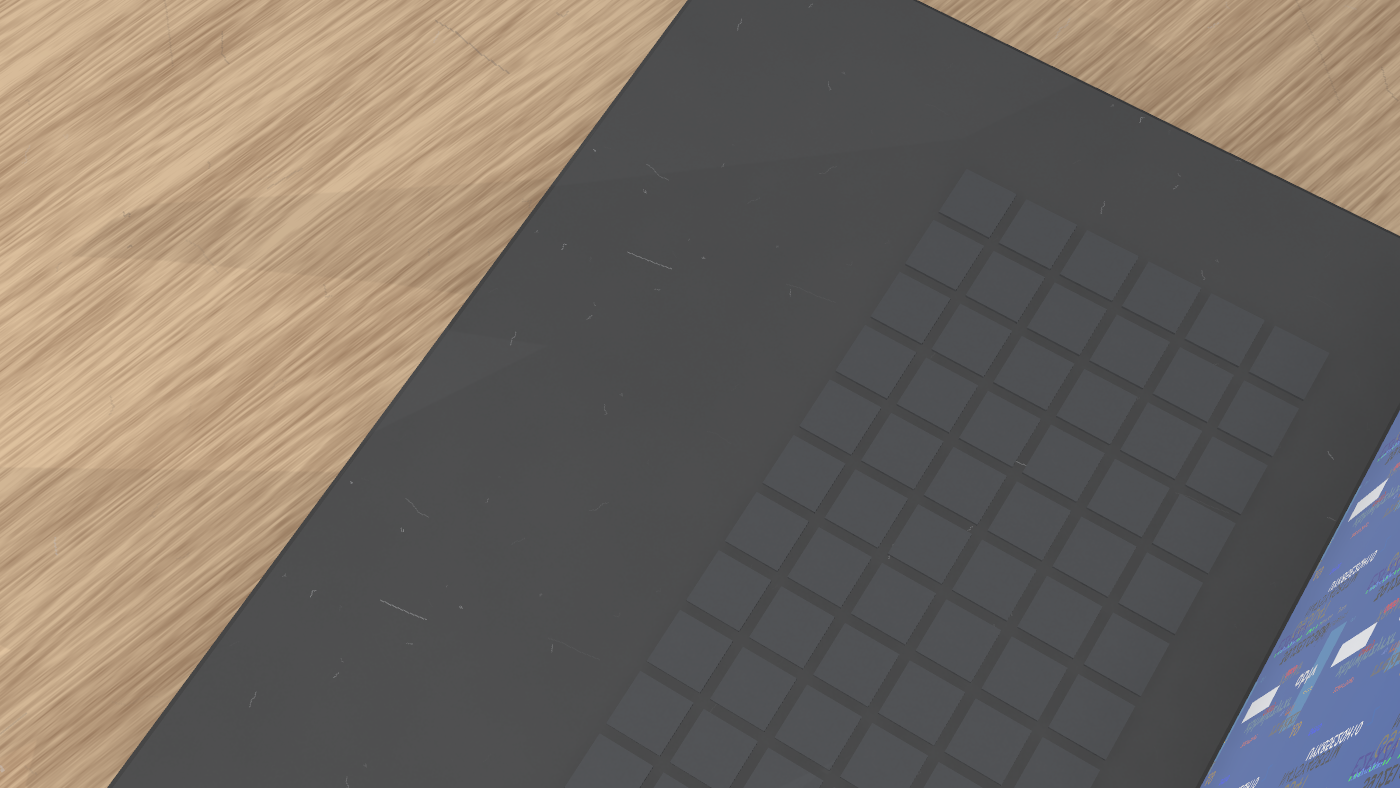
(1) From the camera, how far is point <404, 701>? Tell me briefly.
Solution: The image puts point <404, 701> at a depth of 0.520 meters.
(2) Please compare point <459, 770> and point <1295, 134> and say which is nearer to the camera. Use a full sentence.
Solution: Of point <459, 770> and point <1295, 134>, the one in front from the camera's view is point <459, 770>.
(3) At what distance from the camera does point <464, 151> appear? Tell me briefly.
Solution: Point <464, 151> has a depth from the camera of 0.599 meters.
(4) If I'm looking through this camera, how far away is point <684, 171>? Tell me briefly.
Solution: Point <684, 171> has a depth from the camera of 0.580 meters.
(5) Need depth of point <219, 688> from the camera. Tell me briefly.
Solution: The camera sees point <219, 688> at a depth of 0.523 meters.
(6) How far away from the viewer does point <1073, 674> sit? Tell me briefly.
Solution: The range from the camera to point <1073, 674> is 0.517 meters.
